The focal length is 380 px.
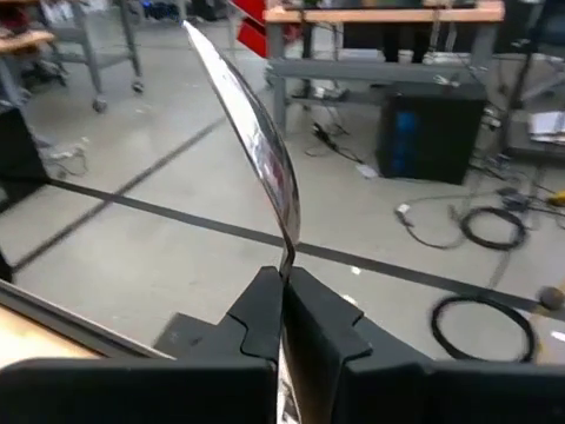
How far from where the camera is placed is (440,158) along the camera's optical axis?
6.965 ft

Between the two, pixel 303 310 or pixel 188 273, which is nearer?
pixel 303 310

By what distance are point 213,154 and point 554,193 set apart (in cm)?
198.6

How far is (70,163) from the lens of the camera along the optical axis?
8.285 ft

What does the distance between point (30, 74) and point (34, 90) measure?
0.164 meters

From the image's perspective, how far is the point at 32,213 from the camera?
2.031 meters

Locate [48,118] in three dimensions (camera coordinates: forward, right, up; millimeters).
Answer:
(3210, -2097, 842)

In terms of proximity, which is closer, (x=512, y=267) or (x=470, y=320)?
(x=470, y=320)

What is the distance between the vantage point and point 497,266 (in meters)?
1.707

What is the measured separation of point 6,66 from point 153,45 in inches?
110.06

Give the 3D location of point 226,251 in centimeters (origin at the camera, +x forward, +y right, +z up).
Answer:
(176.6, -26.5, -18.5)

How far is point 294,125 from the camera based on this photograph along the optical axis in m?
2.937

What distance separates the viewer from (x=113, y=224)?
1947 mm

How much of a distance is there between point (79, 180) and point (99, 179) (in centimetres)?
13.2

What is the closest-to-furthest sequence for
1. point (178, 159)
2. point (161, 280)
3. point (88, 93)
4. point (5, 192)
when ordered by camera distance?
point (161, 280), point (5, 192), point (178, 159), point (88, 93)

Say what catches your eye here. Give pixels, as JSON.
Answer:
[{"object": "slim shiny spoon handle", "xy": [257, 130]}]

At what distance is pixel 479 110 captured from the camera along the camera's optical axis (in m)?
1.916

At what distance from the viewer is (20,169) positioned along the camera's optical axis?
212.7cm
